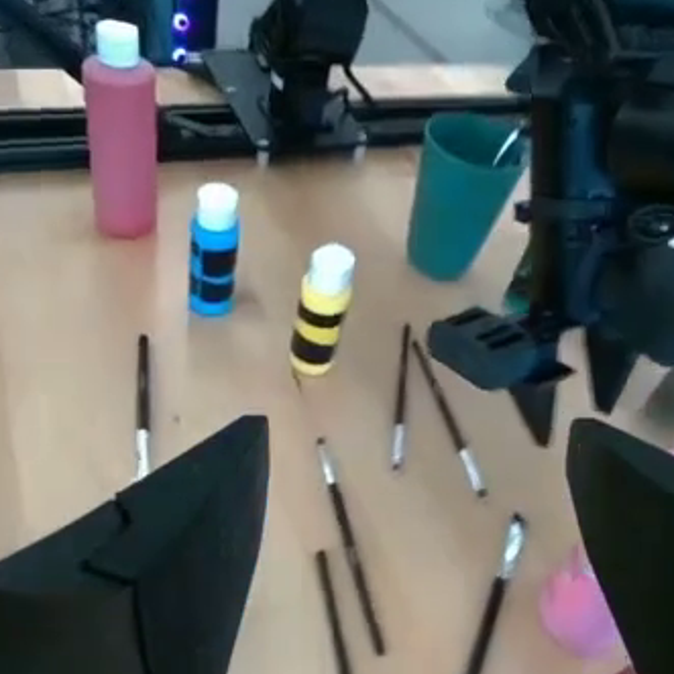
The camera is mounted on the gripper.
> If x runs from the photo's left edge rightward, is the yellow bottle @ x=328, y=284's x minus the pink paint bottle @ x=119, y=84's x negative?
no
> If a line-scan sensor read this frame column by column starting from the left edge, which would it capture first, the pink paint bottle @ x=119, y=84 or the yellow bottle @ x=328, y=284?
the pink paint bottle
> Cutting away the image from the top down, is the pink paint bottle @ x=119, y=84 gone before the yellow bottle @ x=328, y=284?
yes
